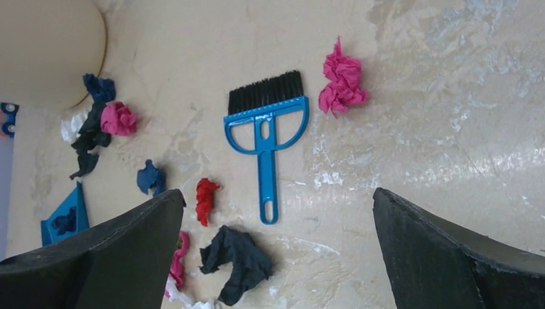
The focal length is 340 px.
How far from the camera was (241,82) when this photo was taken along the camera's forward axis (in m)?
0.397

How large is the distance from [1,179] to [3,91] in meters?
0.352

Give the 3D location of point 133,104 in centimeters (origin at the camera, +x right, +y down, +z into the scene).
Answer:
(-21.0, -7.5, 51.4)

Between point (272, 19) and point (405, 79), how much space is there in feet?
0.561

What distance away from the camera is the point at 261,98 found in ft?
1.227

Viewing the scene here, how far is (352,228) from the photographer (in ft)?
0.993

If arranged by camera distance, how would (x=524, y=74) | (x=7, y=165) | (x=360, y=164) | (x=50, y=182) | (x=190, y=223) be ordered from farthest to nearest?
(x=7, y=165) > (x=50, y=182) > (x=190, y=223) > (x=360, y=164) > (x=524, y=74)

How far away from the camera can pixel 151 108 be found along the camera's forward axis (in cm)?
48.8

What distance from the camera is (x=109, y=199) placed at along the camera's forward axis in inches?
20.35

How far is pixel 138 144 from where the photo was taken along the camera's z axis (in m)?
0.493

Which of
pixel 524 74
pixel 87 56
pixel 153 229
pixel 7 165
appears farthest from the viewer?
pixel 7 165

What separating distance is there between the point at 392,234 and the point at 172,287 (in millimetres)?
346

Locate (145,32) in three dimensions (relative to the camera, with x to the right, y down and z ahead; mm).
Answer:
(-194, -187, 521)

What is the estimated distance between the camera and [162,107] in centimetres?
47.5

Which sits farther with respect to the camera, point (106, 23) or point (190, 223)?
point (106, 23)

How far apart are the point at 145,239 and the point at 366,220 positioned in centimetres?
22.8

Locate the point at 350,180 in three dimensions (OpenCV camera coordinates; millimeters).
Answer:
(71, 24, 309)

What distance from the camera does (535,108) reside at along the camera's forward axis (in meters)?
0.238

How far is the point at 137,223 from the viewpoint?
0.101 metres

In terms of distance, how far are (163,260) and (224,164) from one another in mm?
274

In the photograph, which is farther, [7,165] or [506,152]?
[7,165]

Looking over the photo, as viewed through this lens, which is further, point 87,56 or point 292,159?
point 87,56
